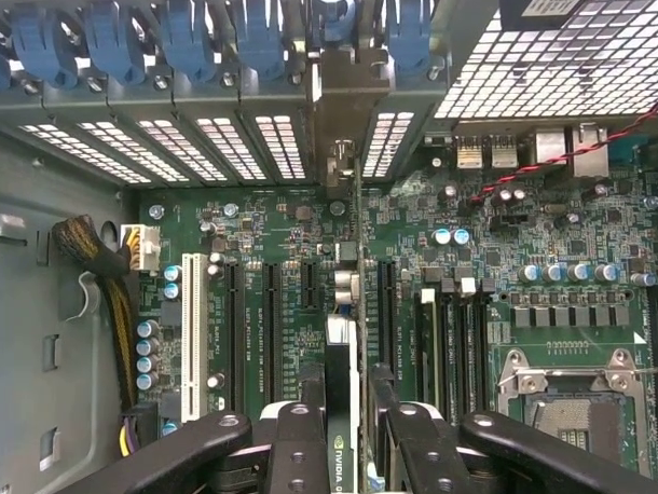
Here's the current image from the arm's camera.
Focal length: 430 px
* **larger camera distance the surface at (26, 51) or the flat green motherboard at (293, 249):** flat green motherboard at (293, 249)
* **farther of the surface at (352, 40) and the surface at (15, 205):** surface at (15, 205)
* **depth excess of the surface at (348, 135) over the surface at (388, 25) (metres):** 0.043
